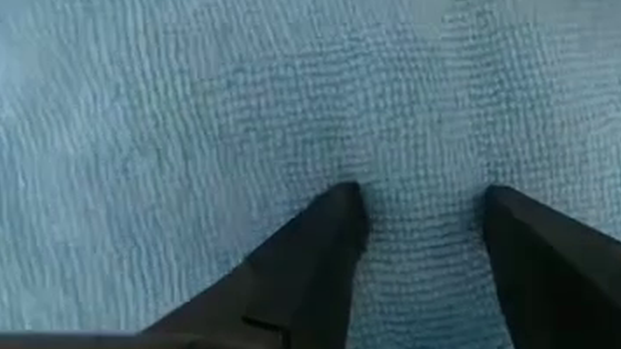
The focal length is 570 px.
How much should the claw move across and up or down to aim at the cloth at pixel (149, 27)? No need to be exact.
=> Left: 5 centimetres, up: 3 centimetres.
